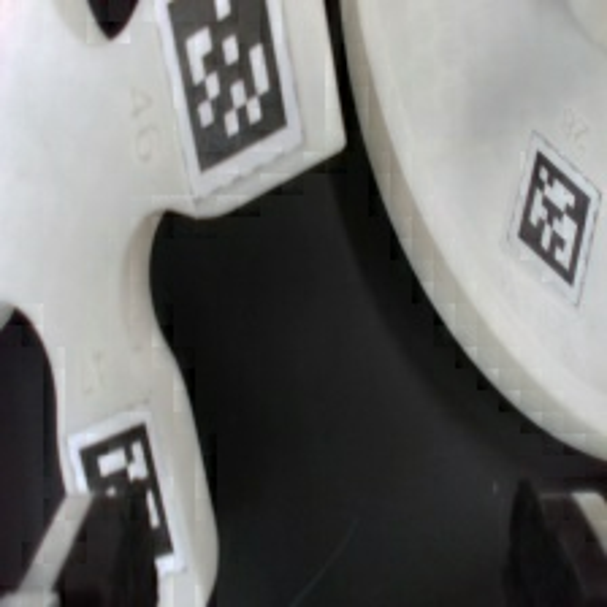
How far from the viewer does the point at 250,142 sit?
0.087 meters

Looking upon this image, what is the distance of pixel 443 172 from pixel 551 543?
81 millimetres

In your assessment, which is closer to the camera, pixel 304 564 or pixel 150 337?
pixel 150 337

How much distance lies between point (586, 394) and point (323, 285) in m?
0.077

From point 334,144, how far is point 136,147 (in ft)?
0.139

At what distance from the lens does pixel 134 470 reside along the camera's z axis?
0.103m

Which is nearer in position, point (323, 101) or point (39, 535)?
point (323, 101)

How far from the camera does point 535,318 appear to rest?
0.440ft

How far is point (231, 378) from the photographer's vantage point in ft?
0.430

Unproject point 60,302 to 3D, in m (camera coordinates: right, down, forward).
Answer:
(-0.058, 0.000, 0.101)

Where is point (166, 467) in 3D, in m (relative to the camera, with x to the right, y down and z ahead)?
(-0.034, 0.023, 0.102)

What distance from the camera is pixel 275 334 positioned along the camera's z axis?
13.4 cm

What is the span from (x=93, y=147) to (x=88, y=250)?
1.3cm

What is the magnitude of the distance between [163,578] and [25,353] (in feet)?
0.199

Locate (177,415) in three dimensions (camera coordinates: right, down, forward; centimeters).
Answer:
(-3.2, 1.6, 10.6)

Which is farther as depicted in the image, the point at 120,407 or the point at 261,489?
the point at 261,489

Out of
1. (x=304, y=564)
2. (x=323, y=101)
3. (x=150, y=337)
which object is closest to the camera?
(x=323, y=101)

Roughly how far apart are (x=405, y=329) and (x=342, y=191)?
0.033m

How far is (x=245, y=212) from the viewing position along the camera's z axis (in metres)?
0.138

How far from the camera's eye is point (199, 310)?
133mm

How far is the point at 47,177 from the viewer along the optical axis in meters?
0.097

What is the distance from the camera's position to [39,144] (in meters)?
0.096

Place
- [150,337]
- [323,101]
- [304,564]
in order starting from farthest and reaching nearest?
[304,564] > [150,337] > [323,101]
